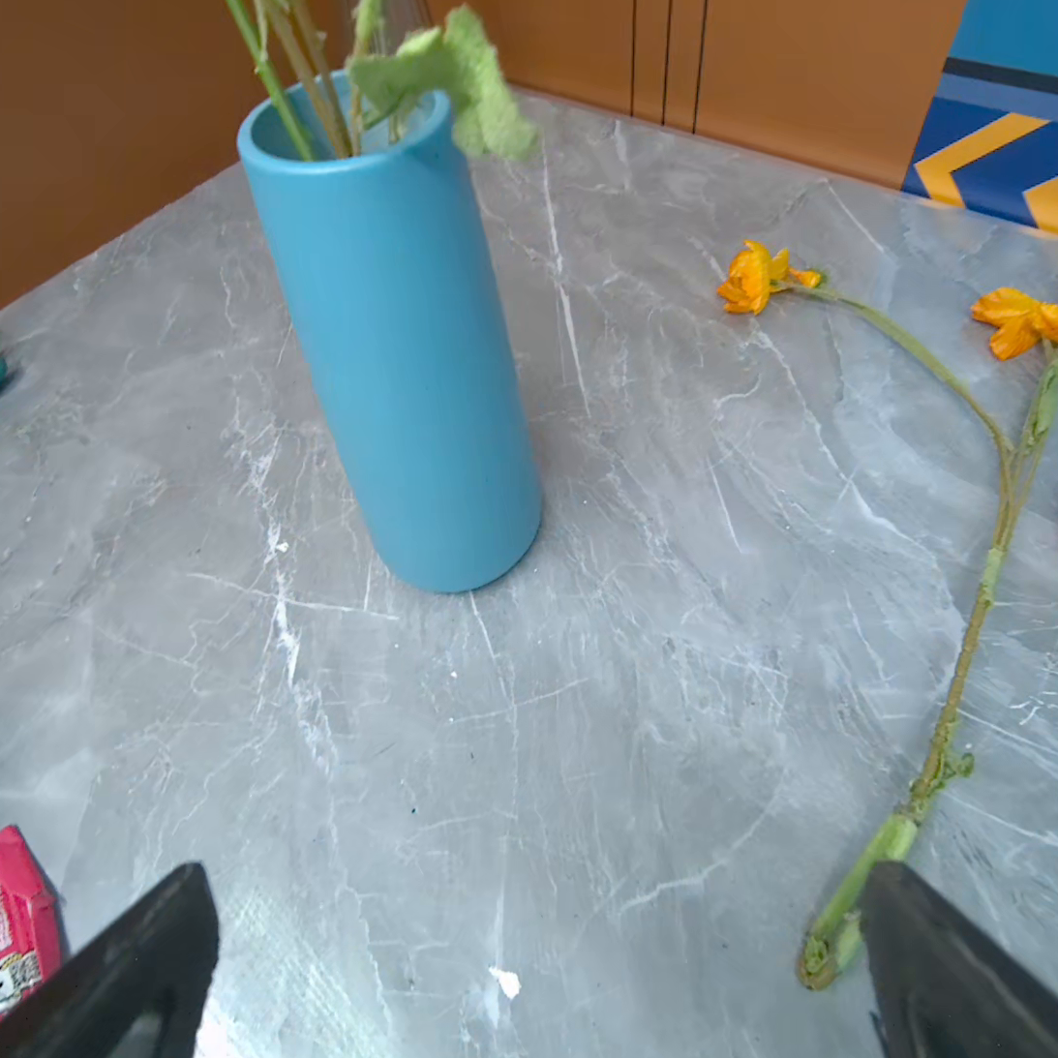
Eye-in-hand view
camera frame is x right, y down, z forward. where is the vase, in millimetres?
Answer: (-51, -89, 205)
